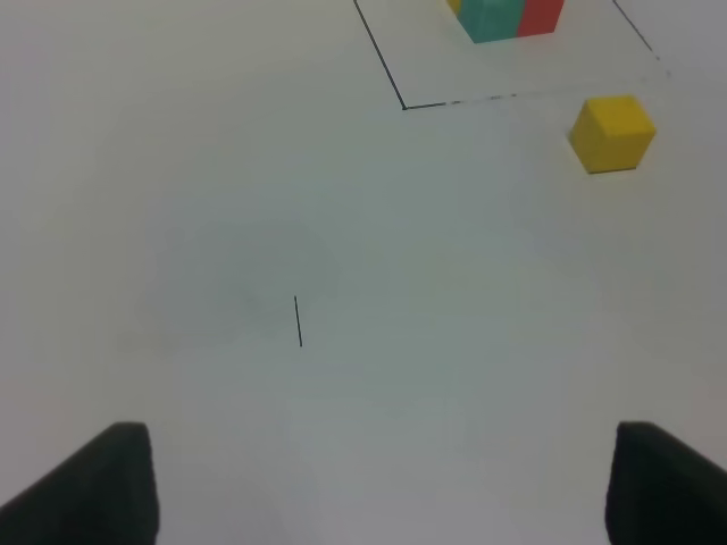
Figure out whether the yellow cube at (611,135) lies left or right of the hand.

Right.

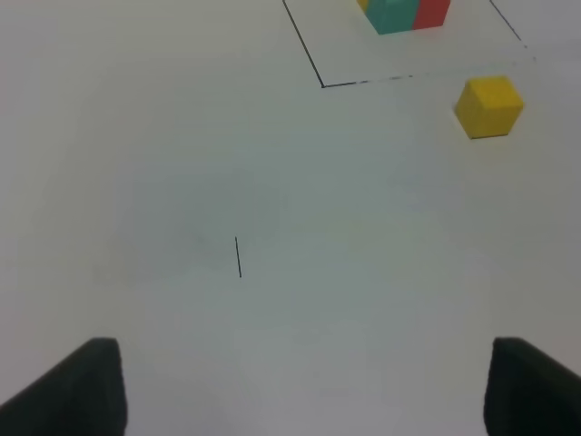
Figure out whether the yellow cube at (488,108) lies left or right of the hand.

Right.

